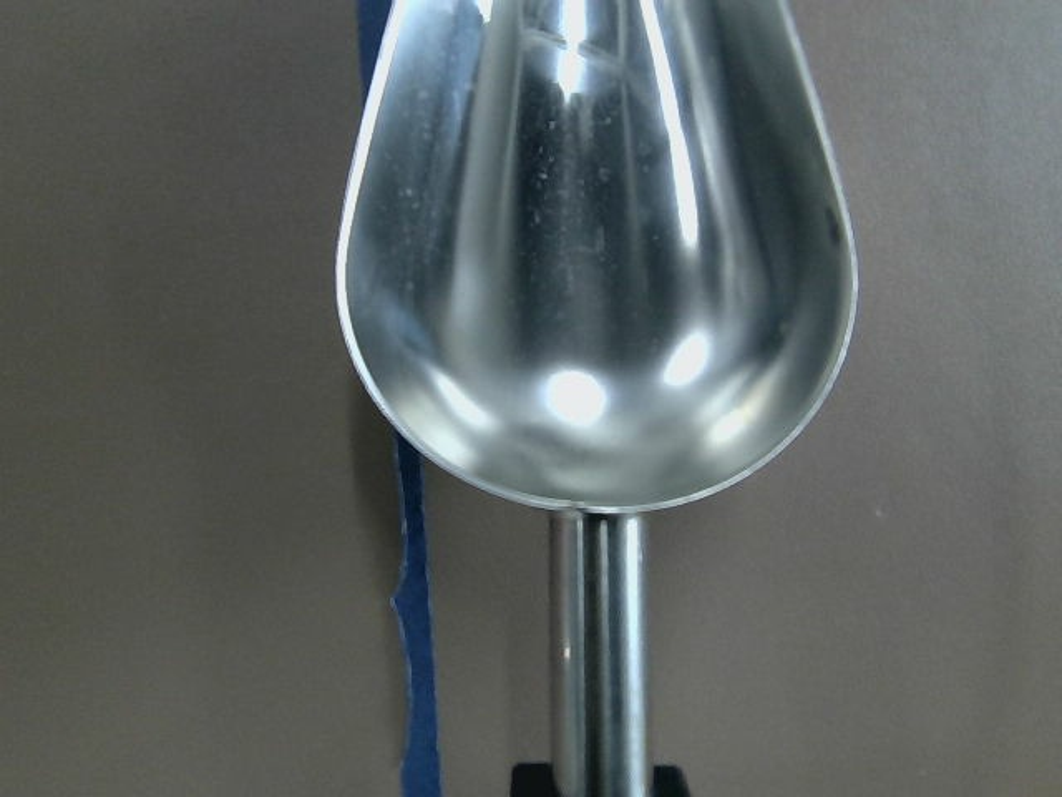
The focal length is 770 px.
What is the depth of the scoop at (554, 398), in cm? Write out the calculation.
Actual size ≈ 7.9 cm
Edge pixels: (374, 398), (822, 398)
Apparent size = 822 − 374 = 448 px
Distance from the camera = focal length × actual size / apparent size = 770 × 7.9 / 448 = 13.6 cm
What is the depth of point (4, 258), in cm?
18.6
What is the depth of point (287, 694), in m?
0.19
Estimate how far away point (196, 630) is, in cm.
19.2
